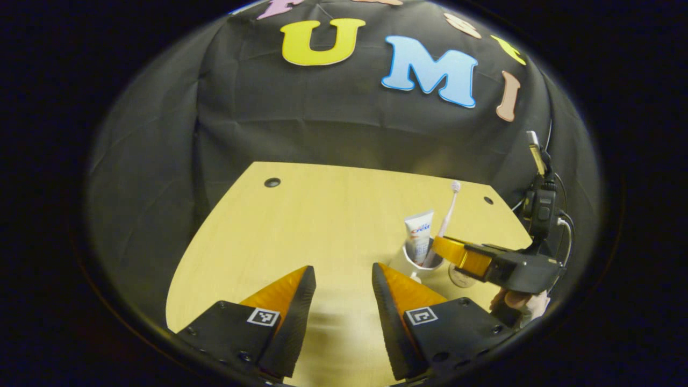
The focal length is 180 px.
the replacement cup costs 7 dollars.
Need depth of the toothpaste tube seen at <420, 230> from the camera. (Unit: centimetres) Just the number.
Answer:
22.6
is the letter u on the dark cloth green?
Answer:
no, the u is yellow.
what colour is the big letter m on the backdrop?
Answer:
the letter m is light blue.
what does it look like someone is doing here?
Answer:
handling a cup of toothbrushing items with grippers
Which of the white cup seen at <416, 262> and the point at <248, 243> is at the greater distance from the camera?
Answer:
point at <248, 243>
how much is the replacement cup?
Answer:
7 dollars
